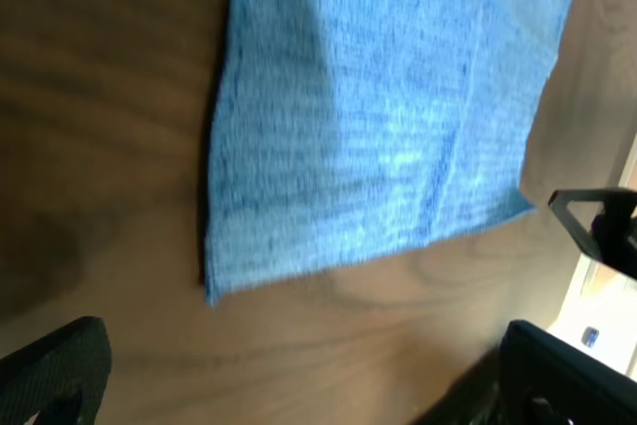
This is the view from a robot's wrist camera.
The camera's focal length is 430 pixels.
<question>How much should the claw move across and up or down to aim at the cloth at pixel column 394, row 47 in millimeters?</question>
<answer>right 39 mm / up 48 mm</answer>
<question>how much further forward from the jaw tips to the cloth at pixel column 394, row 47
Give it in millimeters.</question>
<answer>110 mm</answer>
